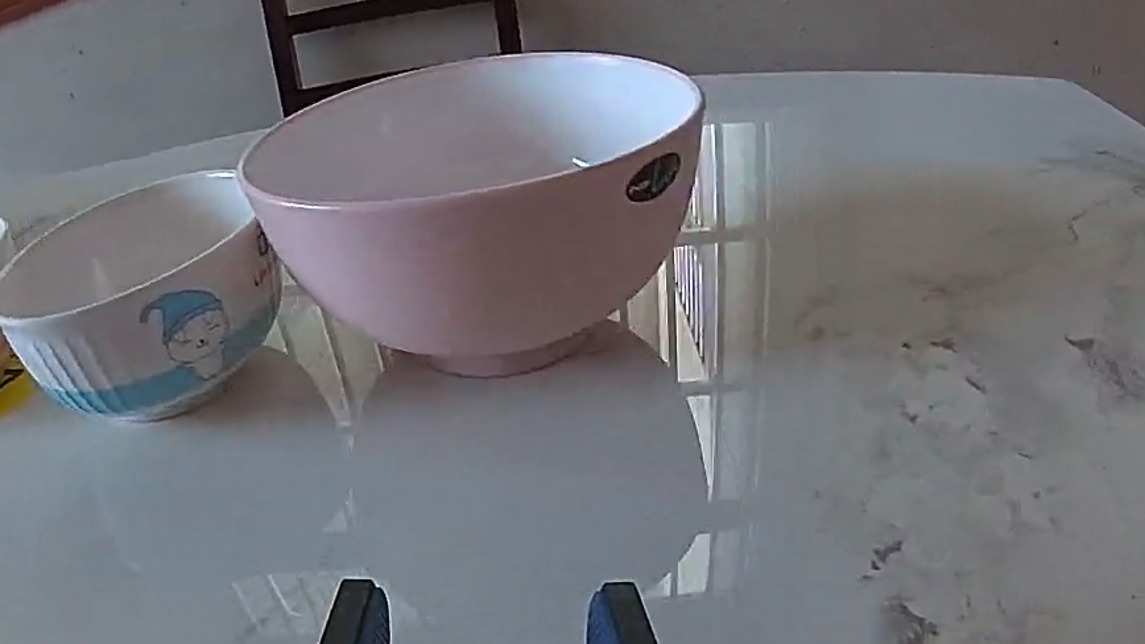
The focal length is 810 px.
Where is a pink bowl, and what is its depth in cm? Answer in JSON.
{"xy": [484, 206], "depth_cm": 19.3}
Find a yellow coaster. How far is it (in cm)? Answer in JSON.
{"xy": [8, 386], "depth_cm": 32.6}
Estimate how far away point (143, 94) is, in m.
1.098
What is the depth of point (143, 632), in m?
0.201
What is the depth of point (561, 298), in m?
0.224
